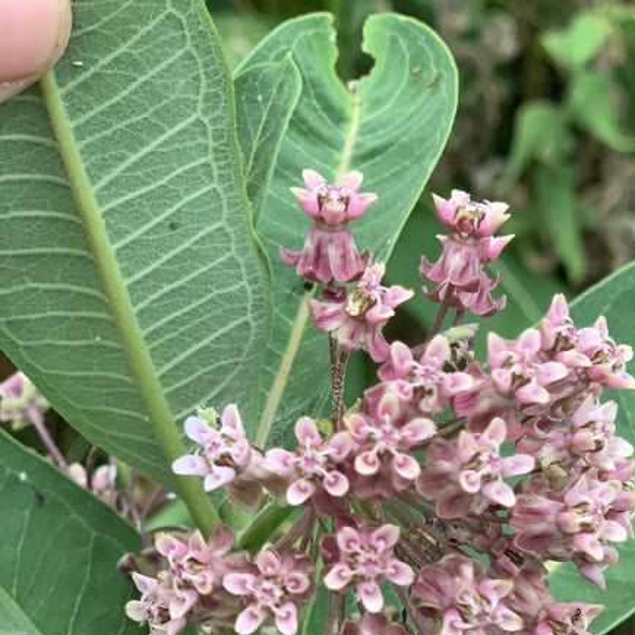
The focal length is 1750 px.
How long is the individual pink floret near 467,253 in actual size?
about 1.4 cm
The individual pink floret near 467,253 width?
about 0.9 cm
